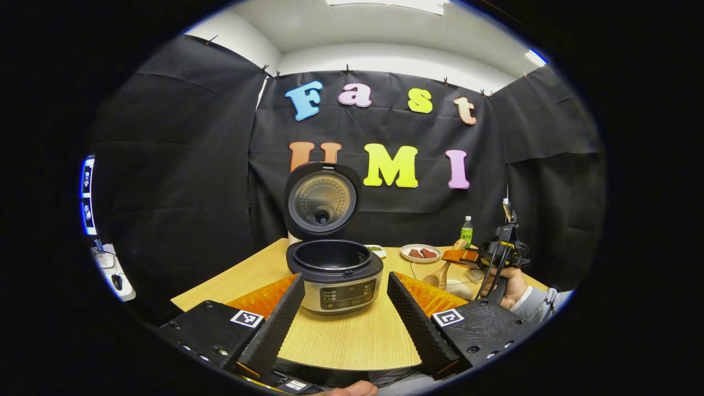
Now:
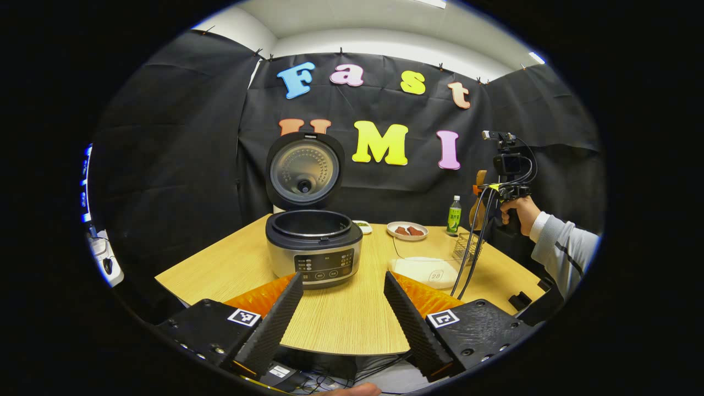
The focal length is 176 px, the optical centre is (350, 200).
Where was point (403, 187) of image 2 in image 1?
[415, 210]
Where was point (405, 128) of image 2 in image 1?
[414, 150]
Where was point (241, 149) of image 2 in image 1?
[252, 171]
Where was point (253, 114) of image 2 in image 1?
[263, 136]
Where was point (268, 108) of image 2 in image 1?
[278, 129]
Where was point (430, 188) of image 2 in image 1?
[441, 209]
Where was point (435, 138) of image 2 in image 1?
[444, 158]
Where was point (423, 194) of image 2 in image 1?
[437, 219]
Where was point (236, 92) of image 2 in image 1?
[244, 111]
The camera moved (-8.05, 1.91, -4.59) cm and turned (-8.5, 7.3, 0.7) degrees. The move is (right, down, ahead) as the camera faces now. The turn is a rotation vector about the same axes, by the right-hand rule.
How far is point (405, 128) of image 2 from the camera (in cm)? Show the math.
Same point in image 1: (414, 150)
Lens distortion: too large to triangulate
Estimated depth ≈ 101.7 cm
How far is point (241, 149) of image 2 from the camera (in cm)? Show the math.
Same point in image 1: (252, 171)
Lens distortion: too large to triangulate
Estimated depth ≈ 93.8 cm
